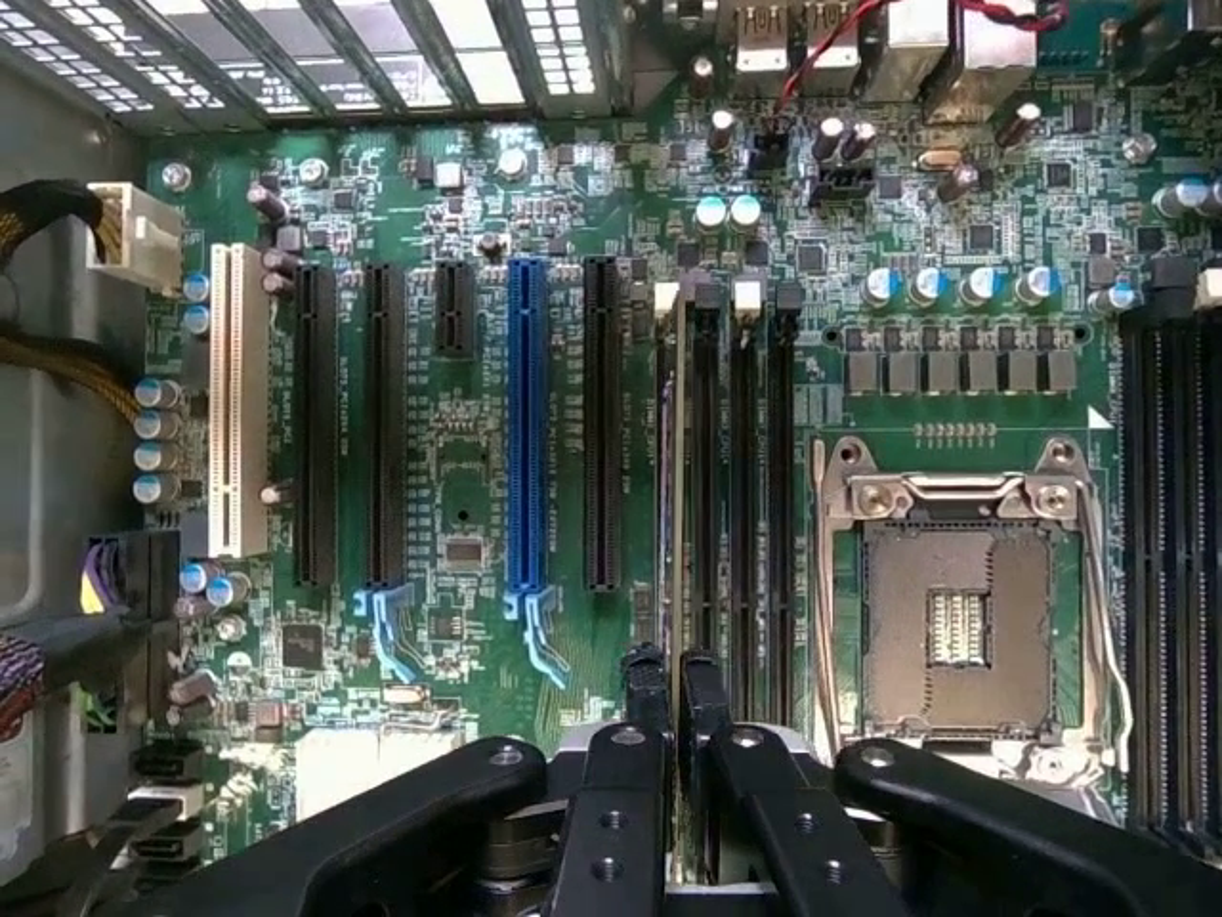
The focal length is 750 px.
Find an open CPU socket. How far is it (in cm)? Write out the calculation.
Pixel: (955, 619)
Endpoints: (818, 612), (1106, 612)
Apparent size = 1106 − 818 = 288 px
True size ≈ 7.5 cm
Distance = focal length × true size ÷ apparent size = 750 × 7.5 ÷ 288 = 19.5 cm
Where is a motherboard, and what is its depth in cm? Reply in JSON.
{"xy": [459, 495], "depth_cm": 21.3}
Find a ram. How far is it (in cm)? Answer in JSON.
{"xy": [671, 478], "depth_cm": 19.8}
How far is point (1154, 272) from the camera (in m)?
0.20
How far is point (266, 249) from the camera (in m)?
0.21
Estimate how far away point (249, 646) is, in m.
0.22
